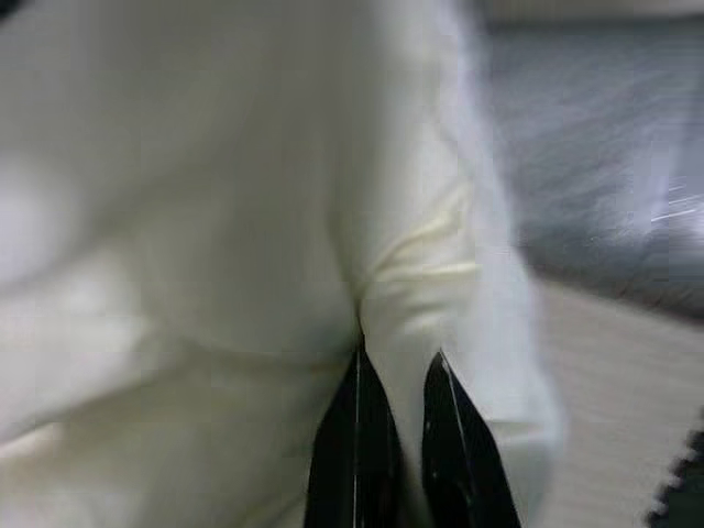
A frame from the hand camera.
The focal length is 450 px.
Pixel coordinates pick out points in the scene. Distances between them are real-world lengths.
From the spot at 328,419, how far is the spot at 450,222? Answer: 47 millimetres
How far from the camera would you say the spot at 209,372 is? Answer: 90 millimetres
What depth would a depth sensor at the camera report for the spot at 392,293? Answer: 88 millimetres
What distance is the spot at 461,287 from the camera at? Answer: 93 millimetres
Tell me if the spot at 450,222 is beyond 42 millimetres from the camera. Answer: Yes
Quick one: depth of the spot at 328,419? Answer: 77 millimetres
